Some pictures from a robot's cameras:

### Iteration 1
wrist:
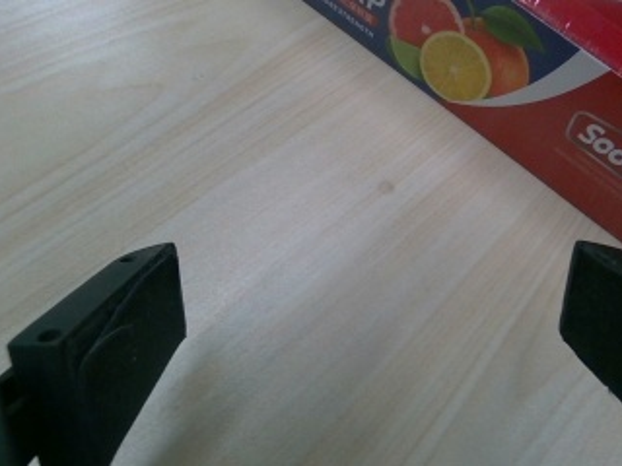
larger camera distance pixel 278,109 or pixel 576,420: pixel 278,109

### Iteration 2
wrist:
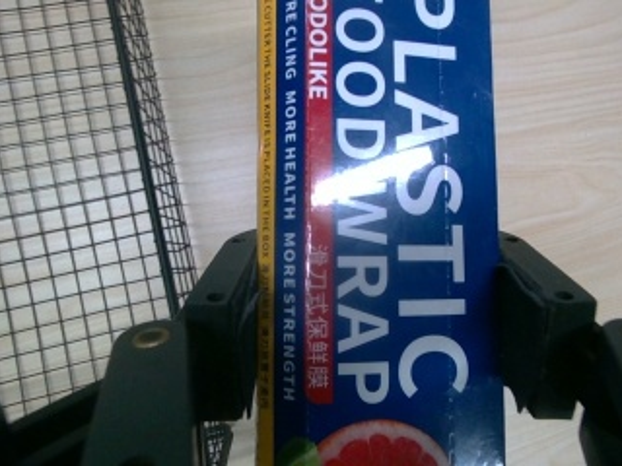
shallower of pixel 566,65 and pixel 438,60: pixel 438,60
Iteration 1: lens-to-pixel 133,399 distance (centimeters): 7
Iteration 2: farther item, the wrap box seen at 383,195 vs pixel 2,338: pixel 2,338

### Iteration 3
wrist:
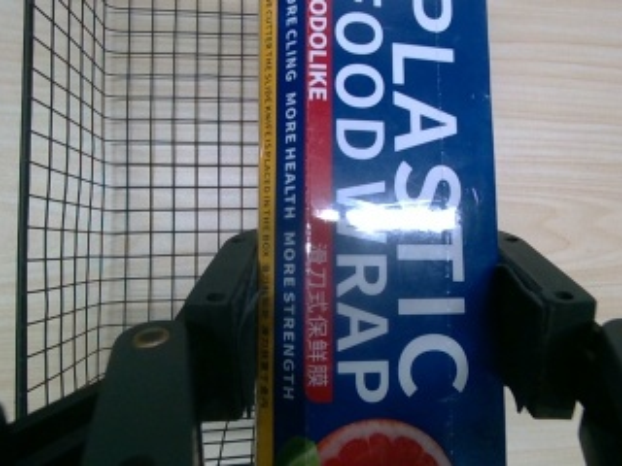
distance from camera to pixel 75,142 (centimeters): 24
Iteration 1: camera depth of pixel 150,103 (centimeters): 16
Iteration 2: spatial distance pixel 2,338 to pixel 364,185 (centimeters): 25

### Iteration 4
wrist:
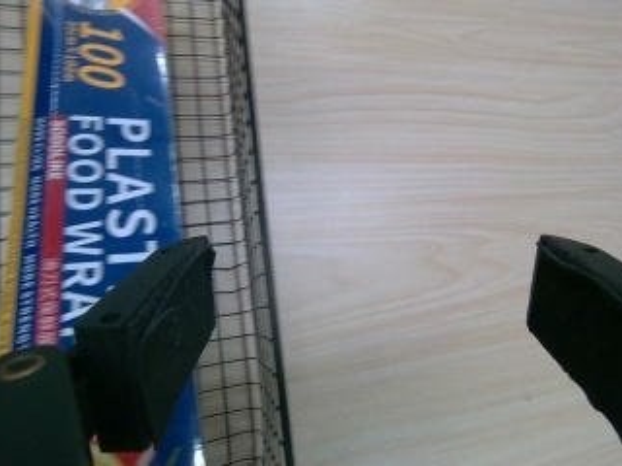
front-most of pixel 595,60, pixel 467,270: pixel 467,270
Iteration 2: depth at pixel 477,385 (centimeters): 8
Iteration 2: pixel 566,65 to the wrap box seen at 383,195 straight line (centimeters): 28
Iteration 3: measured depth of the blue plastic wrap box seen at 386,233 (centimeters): 8
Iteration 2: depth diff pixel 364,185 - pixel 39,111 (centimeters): -17
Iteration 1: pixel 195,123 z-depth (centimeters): 16
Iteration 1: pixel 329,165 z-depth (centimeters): 16
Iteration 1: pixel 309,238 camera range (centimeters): 14
